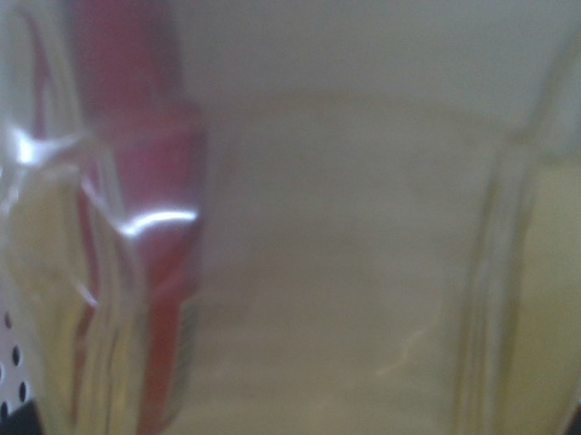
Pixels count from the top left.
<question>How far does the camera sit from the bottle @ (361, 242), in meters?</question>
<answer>Roughly 0.182 meters.</answer>
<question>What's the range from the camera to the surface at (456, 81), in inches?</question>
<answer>Roughly 8.1 inches.</answer>
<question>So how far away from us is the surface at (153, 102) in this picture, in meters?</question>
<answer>Roughly 0.190 meters.</answer>
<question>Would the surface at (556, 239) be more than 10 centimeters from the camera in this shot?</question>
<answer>Yep.</answer>
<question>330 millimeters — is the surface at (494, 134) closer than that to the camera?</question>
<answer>Yep.</answer>
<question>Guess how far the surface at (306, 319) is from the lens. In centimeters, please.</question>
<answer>Roughly 15.5 centimeters.</answer>
